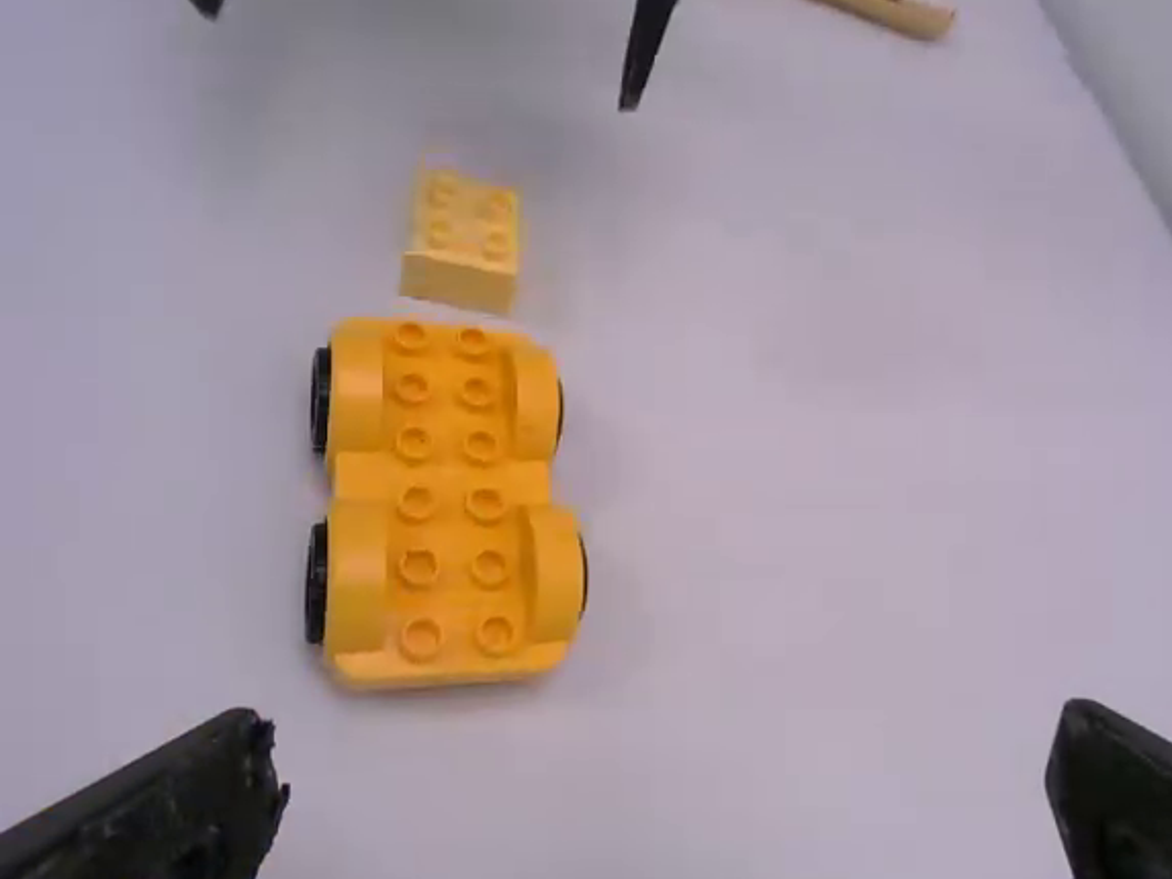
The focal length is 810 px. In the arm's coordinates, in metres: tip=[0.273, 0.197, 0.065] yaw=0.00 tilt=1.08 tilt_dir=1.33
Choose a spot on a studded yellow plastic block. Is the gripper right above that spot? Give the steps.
Studded yellow plastic block: pixel (461, 254)
Going straight down, the gripper lands at: (472, 857)
Gap right in the image ≈ -0.027 m
Gap up in the image ≈ 0.156 m
Image right, in the arm's axes = (cos(yaw), sin(yaw)) = (cos(0.00), sin(0.00)) = (1.000, 0.000)
Image up, in the arm's axes = (-sin(yaw), cos(yaw)) = (0.000, 1.000)
Move = gap right * image right + gap up * image up = -0.027 * (1.000, 0.000) + 0.156 * (0.000, 1.000) = (-0.027, 0.156) m
New position = tip + move = (0.273, 0.197) + (-0.027, 0.156) = (0.246, 0.353) m
Distance to move = sqrt((-0.027)^2 + 0.156^2) = 0.158 m
Lined up (within 0.02 m)? 0.158 >= 0.02, so no
